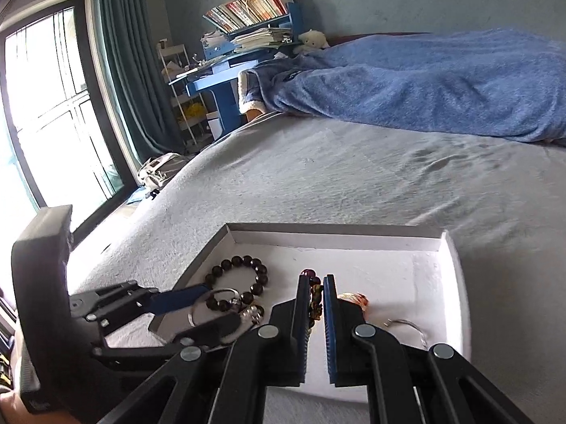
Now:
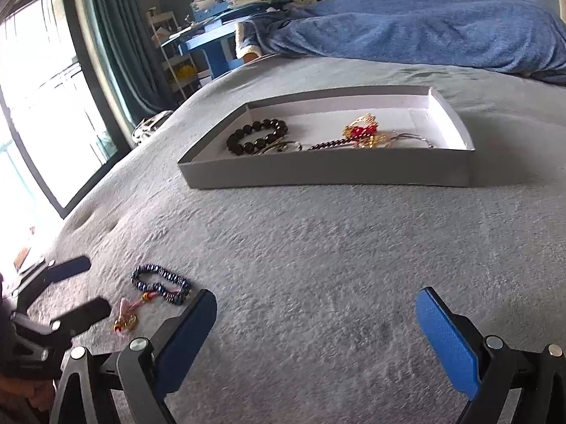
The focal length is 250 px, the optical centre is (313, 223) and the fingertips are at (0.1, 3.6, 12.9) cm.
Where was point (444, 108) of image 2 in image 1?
[454, 267]
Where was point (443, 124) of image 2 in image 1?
[450, 299]
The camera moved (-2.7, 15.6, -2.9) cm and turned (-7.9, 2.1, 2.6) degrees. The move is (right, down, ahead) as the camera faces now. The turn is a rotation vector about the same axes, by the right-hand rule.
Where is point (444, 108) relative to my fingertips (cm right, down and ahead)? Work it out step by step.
In image 1: (454, 267)
Lens distortion: too large to triangulate
Estimated depth ≈ 24.5 cm
Right of the camera ≈ 15.5 cm
Down from the camera ≈ -13.7 cm
Offset = (right, down, depth) - fingertips = (15.5, -13.7, 24.5) - (0.1, 3.6, 12.9) = (15.4, -17.3, 11.6) cm
Would the fingertips close on that exact spot? no
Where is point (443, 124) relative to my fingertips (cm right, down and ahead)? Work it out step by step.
In image 1: (450, 299)
Lens distortion: too large to triangulate
Estimated depth ≈ 25.1 cm
Right of the camera ≈ 15.4 cm
Down from the camera ≈ -11.8 cm
Offset = (right, down, depth) - fingertips = (15.4, -11.8, 25.1) - (0.1, 3.6, 12.9) = (15.3, -15.4, 12.2) cm
Would the fingertips close on that exact spot? no
